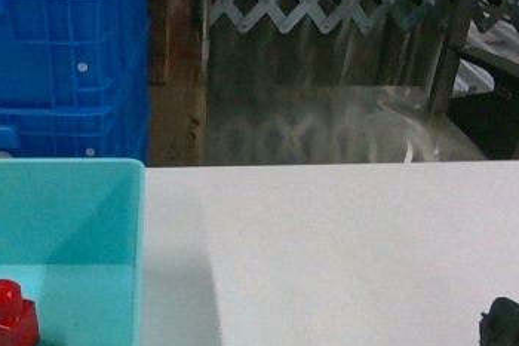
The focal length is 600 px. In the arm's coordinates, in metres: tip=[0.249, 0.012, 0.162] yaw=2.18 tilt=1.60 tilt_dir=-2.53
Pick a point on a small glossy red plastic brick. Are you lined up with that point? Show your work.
Small glossy red plastic brick: at (9, 315)
Where the gripper would land if it went straight down: below the picture
Gap right in the picture ~ -0.116 m
Gap up in the picture ~ 0.220 m
Picture right, in the arm's axes = (cos(yaw), sin(yaw)) = (cos(2.18), sin(2.18)) = (-0.572, 0.820)
Picture up, in the arm's axes = (-sin(yaw), cos(yaw)) = (-0.820, -0.572)
Move = gap right * picture right + gap up * picture up = -0.116 * (-0.572, 0.820) + 0.220 * (-0.820, -0.572) = (-0.114, -0.221) m
Goal = tip + move = (0.249, 0.012) + (-0.114, -0.221) = (0.135, -0.209) m
Distance to move = sqrt((-0.114)**2 + (-0.221)**2) = 0.249 m
Lined up (within 0.02 m)? 0.249 >= 0.02, so no
